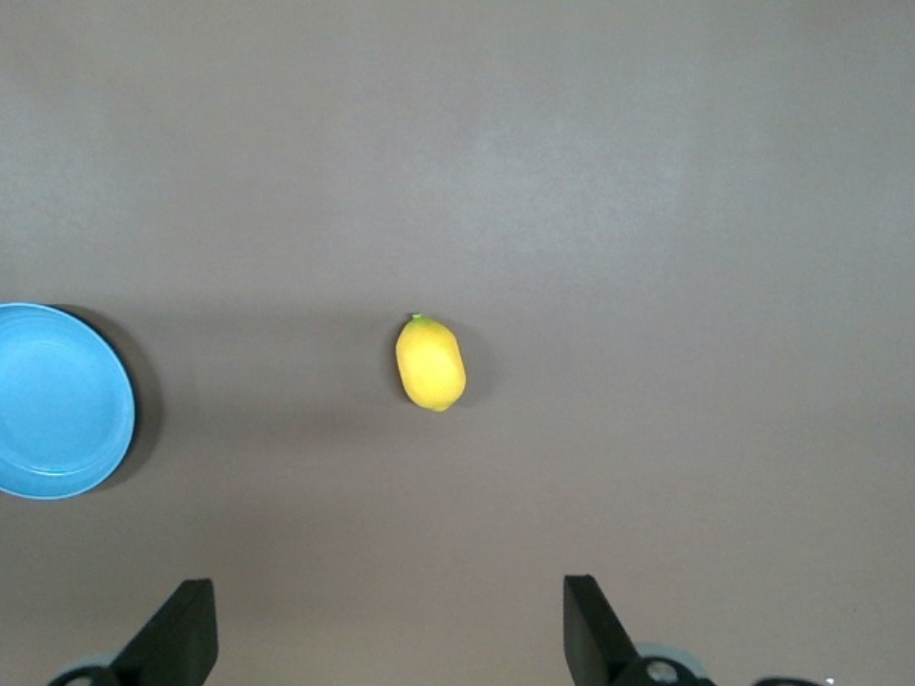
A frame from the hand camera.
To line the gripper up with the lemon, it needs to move 0.016 m to the right.
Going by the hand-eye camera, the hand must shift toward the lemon up.
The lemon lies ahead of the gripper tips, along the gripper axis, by 0.372 m.
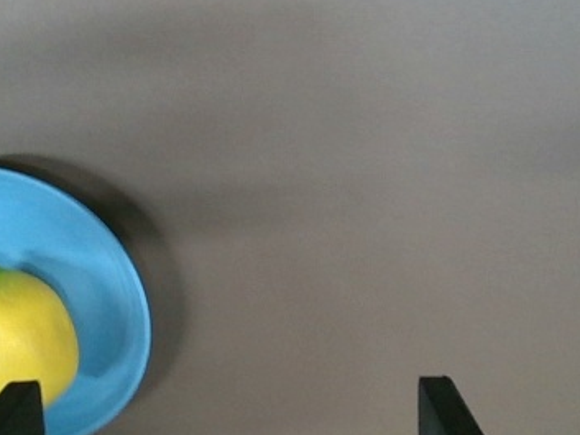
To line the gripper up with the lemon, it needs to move 0.133 m to the left.
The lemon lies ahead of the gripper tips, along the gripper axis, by 0.189 m.
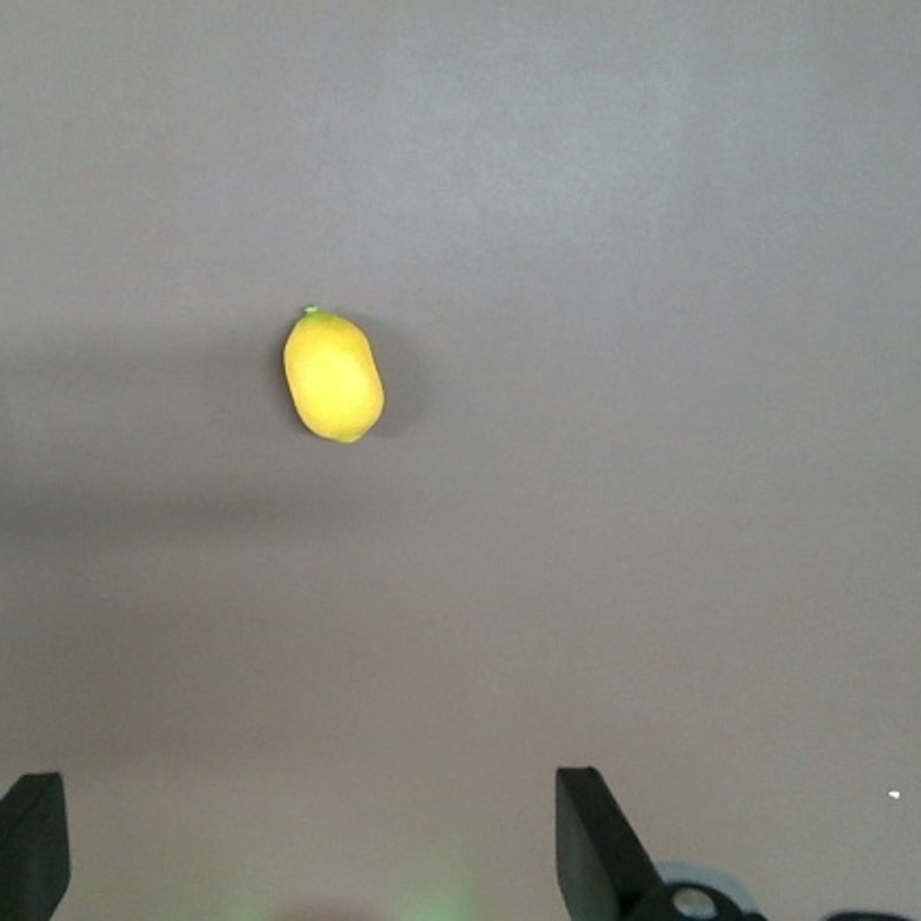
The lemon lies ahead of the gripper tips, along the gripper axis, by 0.379 m.
